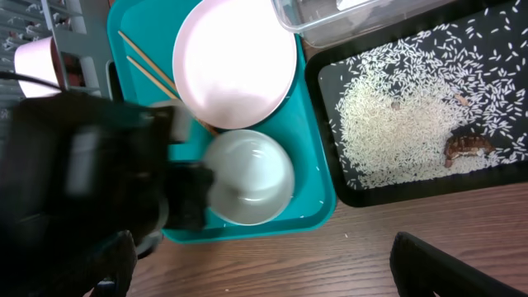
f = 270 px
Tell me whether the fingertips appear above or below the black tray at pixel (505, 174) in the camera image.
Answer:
Below
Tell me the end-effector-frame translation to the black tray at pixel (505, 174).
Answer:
Right 25.5 centimetres, down 7.0 centimetres, forward 17.2 centimetres
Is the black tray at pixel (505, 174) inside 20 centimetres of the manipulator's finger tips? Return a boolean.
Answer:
False
